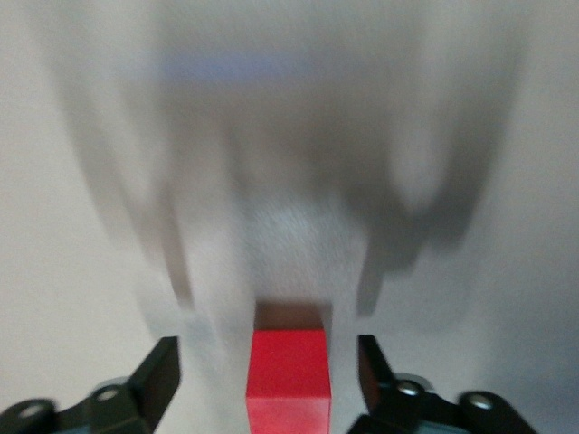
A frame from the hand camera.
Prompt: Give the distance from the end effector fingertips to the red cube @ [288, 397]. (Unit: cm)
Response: Approximately 3.2 cm.

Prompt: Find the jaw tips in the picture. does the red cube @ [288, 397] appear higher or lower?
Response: Lower.

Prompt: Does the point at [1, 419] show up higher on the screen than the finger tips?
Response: No.

